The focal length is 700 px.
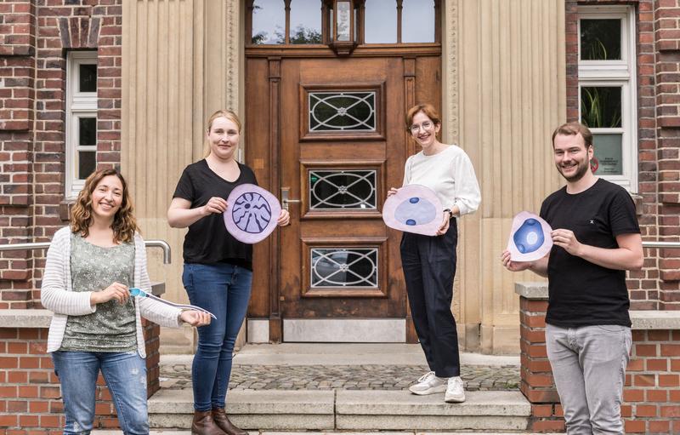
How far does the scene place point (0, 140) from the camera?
6.21 m

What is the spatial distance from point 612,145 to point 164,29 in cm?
408

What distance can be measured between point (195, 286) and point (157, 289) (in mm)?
772

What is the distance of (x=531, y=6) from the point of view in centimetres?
600

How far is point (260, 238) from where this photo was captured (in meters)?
3.89

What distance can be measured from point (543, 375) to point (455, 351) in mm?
551

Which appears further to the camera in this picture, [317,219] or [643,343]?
[317,219]

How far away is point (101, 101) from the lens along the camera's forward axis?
20.6 feet

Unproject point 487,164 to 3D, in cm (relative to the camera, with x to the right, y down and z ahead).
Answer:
(126, -45, 601)

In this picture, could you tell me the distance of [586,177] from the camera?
9.93 feet

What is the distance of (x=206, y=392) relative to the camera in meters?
4.00

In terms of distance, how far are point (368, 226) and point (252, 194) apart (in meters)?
2.72

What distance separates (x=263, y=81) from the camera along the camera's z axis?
6570mm

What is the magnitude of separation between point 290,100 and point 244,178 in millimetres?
2634

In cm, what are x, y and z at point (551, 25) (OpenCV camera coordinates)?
(180, -164, 600)

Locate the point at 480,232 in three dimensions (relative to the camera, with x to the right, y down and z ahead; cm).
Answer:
(121, 13, 607)

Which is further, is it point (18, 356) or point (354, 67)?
point (354, 67)

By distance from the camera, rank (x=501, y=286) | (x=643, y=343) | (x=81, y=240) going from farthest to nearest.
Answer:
(x=501, y=286)
(x=643, y=343)
(x=81, y=240)

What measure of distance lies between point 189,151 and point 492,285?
2844 mm

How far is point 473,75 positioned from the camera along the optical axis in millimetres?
6133

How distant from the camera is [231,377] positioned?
523 cm

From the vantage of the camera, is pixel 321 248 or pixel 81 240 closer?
pixel 81 240

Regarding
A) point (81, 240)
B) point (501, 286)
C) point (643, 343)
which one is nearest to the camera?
point (81, 240)
